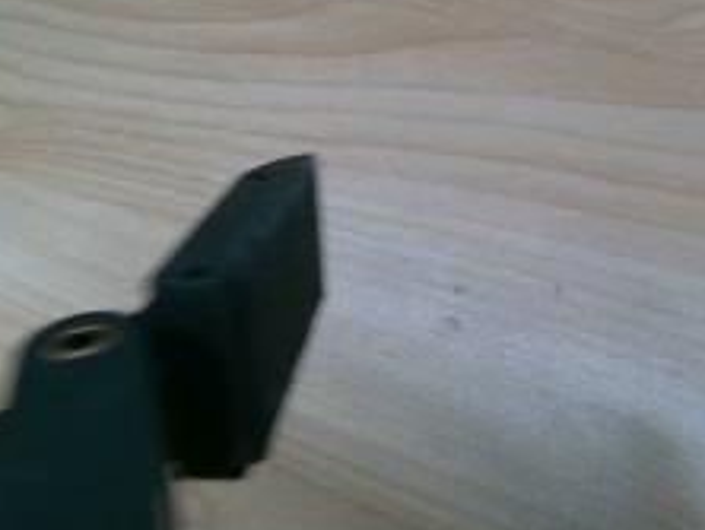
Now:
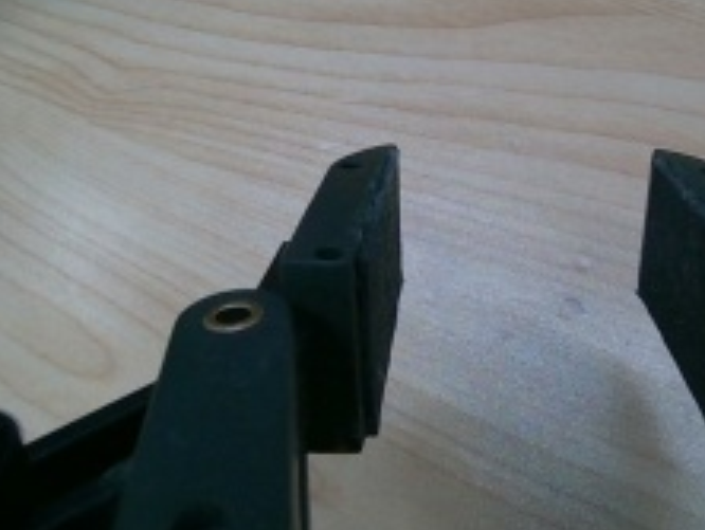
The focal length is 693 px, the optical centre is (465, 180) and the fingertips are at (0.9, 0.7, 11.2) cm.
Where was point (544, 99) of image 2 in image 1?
[430, 125]
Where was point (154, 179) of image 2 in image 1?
[44, 218]
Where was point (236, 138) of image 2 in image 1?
[128, 173]
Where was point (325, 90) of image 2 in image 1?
[218, 121]
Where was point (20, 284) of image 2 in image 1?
out of view
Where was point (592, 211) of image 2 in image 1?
[472, 232]
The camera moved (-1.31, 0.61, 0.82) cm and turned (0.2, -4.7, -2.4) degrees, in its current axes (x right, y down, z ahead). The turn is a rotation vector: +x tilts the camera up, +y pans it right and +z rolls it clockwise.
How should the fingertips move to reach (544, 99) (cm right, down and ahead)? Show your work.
In image 1: (430, 125)
Lens distortion: small
Corrected for the turn = (430, 125) rotated by (-0.2, 4.7, 2.4) degrees = (489, 127)
Disparity in x = 489 − 544 = -55 px
Pixels from centre = 489 − 465 = 24 px
Depth = (focal length × move right − pixels from centre × move ahead) ÷ disparity = (693 × (-1.31) − 24 × 0.82) ÷ (-55) = (-907.83 − 19.68) ÷ (-55) = -927.51 ÷ (-55) = 16.9 cm
Right of the camera = (x − centre x) × depth ÷ focal length = (544 − 465) × 16.9 ÷ 693 = 1.9 cm
Down from the camera = (y − centre y) × depth ÷ focal length = (99 − 180) × 16.9 ÷ 693 = -2.0 cm
Offset = (right, down, depth) − fingertips = (1.9, -2.0, 16.9) − (0.9, 0.7, 11.2) = (1.0, -2.7, 5.7) cm
Would closing now pinch that exact spot? no
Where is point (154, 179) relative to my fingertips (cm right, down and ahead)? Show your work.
In image 1: (44, 218)
Lens distortion: small
Corrected for the turn = (44, 218) rotated by (-0.2, 4.7, 2.4) degrees = (117, 203)
Disparity in x = 117 − 154 = -37 px
Pixels from centre = 117 − 465 = -348 px
Depth = (focal length × move right − pixels from centre × move ahead) ÷ disparity = (693 × (-1.31) − (-348) × 0.82) ÷ (-37) = (-907.83 − (-285.36)) ÷ (-37) = -622.47 ÷ (-37) = 16.8 cm
Right of the camera = (x − centre x) × depth ÷ focal length = (154 − 465) × 16.8 ÷ 693 = -7.5 cm
Down from the camera = (y − centre y) × depth ÷ focal length = (179 − 180) × 16.8 ÷ 693 = 0.0 cm
Offset = (right, down, depth) − fingertips = (-7.5, 0.0, 16.8) − (0.9, 0.7, 11.2) = (-8.4, -0.7, 5.6) cm
Would closing now pinch that exact spot? no
